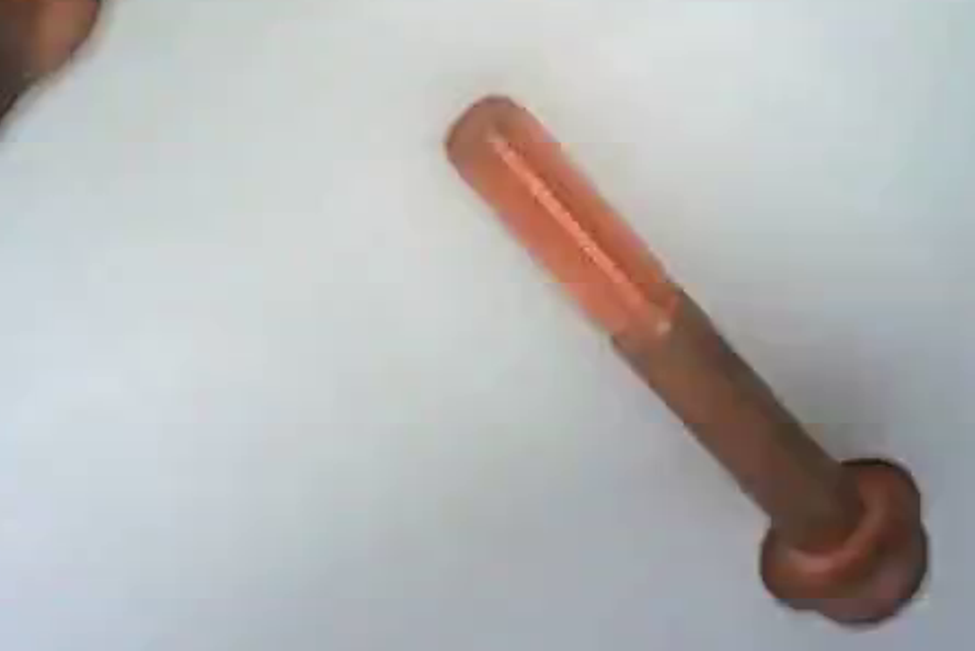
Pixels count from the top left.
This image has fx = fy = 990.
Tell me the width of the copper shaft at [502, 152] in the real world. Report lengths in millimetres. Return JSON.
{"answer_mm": 10}
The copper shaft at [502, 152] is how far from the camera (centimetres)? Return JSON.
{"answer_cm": 11.3}
